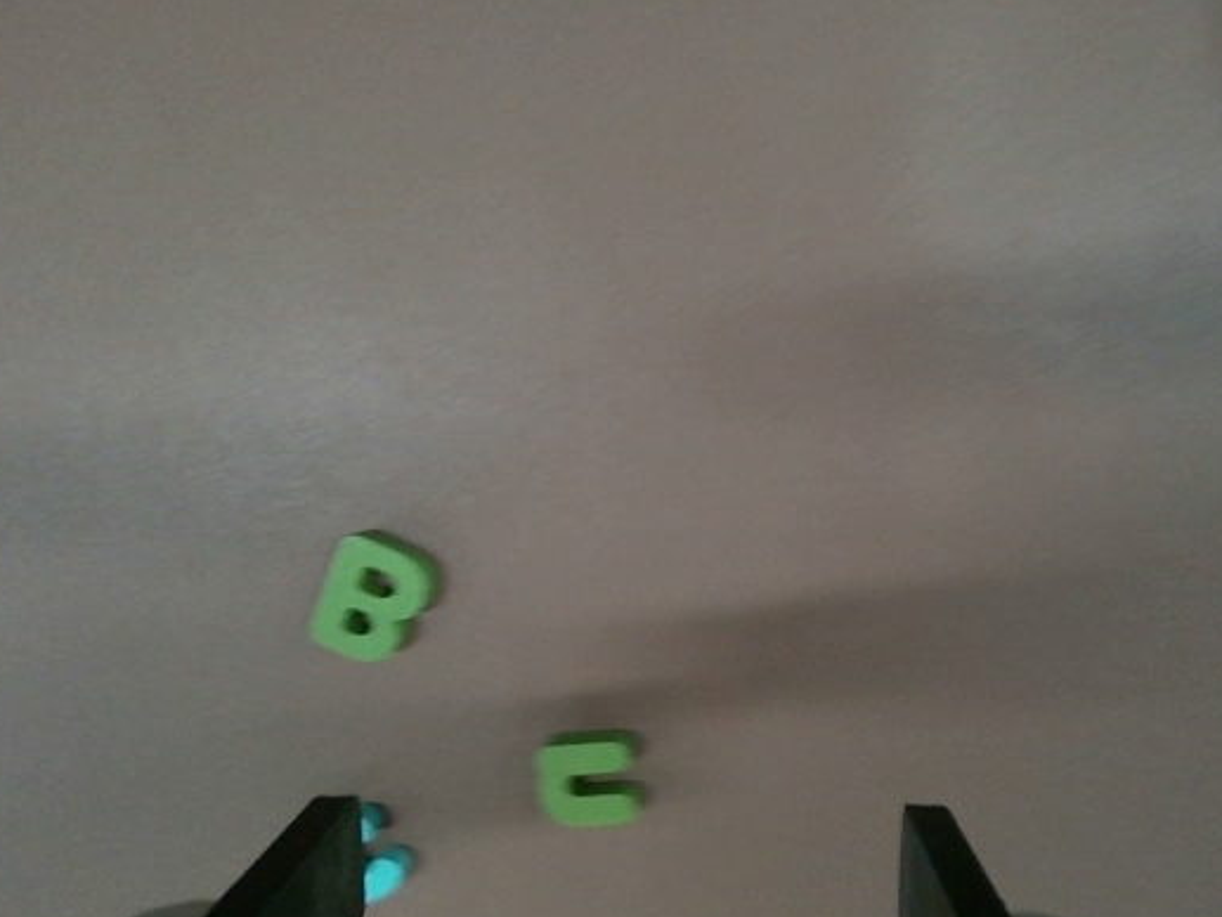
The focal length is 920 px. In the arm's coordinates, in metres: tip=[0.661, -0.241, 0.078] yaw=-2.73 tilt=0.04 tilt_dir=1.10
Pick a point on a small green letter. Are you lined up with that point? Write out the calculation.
Small green letter: pixel (381, 580)
Where the gripper would land: (662, 695)
Offset right in the image ≈ -0.075 m
Offset up in the image ≈ 0.034 m
Image right, in the arm's axes = (cos(yaw), sin(yaw)) = (cos(-2.73), sin(-2.73)) = (-0.916, -0.400)
Image up, in the arm's axes = (-sin(yaw), cos(yaw)) = (0.400, -0.916)
Move = offset right * image right + offset up * image up = -0.075 * (-0.916, -0.400) + 0.034 * (0.400, -0.916) = (0.082, -0.001) m
New position = tip + move = (0.661, -0.241) + (0.082, -0.001) = (0.743, -0.242) m
Distance to move = sqrt(0.082^2 + (-0.001)^2) = 0.082 m
Lined up (within 0.02 m)? 0.082 >= 0.02, so no
